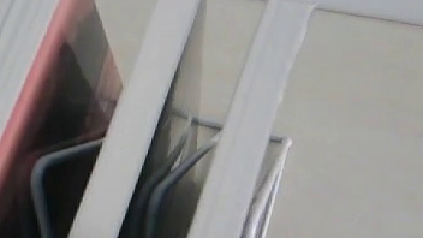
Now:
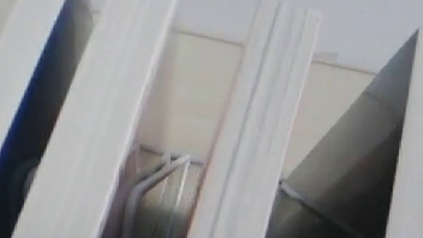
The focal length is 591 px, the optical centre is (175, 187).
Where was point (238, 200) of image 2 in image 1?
out of view
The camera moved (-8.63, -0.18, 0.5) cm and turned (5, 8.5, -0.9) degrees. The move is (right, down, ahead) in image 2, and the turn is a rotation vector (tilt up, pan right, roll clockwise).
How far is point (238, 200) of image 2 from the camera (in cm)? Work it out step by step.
Same point in image 1: out of view, so can't triangulate
Depth ≈ 13.1 cm
